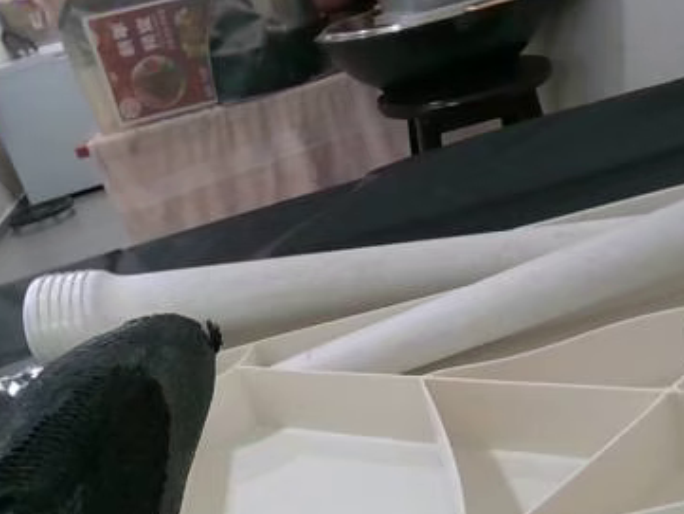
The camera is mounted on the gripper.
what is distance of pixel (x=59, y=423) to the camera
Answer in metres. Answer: 0.073 m
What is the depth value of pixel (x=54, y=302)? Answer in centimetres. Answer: 37.0 cm
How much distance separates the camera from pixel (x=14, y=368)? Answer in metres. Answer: 0.489 m
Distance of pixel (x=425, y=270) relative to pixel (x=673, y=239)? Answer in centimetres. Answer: 11.3 cm
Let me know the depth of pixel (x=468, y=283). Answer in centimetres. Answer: 36.8 cm
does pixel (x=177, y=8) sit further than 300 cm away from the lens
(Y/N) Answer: N
